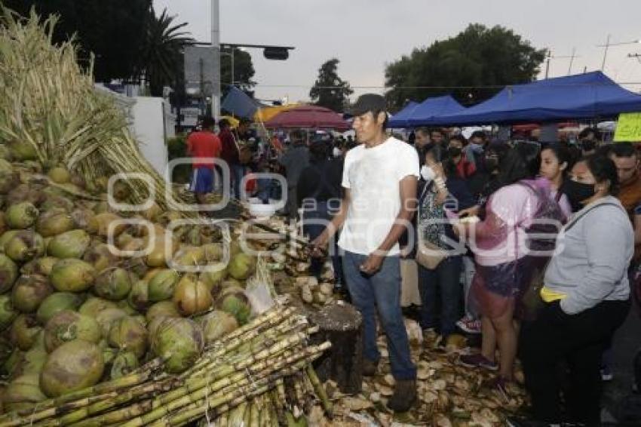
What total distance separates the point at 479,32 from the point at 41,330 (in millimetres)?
53787

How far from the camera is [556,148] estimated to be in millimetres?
3576

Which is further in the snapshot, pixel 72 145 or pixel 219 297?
pixel 72 145

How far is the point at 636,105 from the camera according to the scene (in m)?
8.26

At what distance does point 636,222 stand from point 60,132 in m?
4.76

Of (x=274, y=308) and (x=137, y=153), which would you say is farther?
(x=137, y=153)

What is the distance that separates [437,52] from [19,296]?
4990 centimetres

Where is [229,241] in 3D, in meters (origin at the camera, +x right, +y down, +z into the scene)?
(-0.60, 0.18, 3.10)

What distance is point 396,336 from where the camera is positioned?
10.7 ft

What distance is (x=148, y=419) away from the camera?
1.83 metres

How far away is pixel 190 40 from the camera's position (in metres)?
55.1

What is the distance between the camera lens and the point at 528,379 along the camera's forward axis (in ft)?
10.3

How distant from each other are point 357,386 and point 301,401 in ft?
4.72

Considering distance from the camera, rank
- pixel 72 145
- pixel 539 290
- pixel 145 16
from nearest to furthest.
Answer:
pixel 539 290, pixel 72 145, pixel 145 16

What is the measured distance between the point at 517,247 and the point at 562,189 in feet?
2.03

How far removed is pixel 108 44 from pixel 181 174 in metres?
16.9

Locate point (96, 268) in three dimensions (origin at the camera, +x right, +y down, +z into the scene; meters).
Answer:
(-1.26, 0.31, 2.63)

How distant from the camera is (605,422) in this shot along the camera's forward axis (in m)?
3.36

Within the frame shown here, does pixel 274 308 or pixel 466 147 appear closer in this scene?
pixel 274 308

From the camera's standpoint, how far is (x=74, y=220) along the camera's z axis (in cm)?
294

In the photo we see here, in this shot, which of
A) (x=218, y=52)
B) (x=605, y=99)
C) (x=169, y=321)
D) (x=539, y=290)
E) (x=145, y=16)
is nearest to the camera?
(x=169, y=321)

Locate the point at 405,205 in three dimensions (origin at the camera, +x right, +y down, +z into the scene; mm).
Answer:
(551, -51, 3025)

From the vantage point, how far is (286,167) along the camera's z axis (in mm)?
9086
